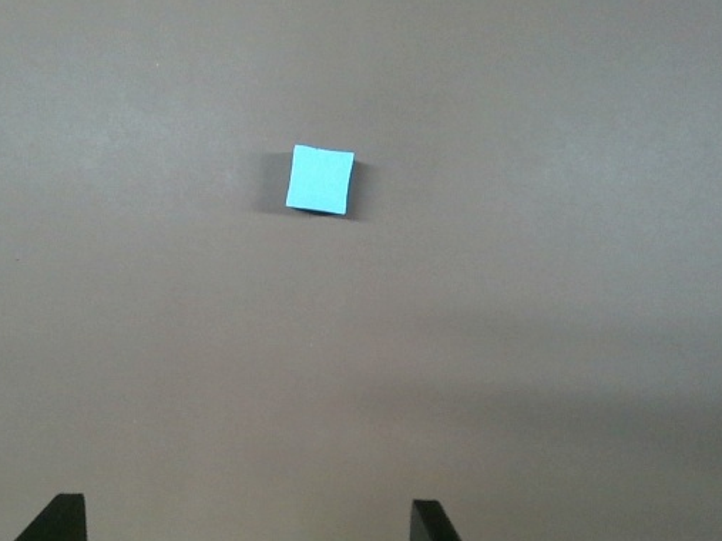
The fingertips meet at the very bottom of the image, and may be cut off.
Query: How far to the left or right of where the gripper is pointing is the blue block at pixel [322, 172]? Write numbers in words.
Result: Right by five centimetres.
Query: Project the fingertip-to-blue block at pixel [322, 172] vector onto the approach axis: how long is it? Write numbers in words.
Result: Thirty-nine centimetres.
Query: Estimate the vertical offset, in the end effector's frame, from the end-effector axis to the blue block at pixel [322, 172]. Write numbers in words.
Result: Up by seventeen centimetres.
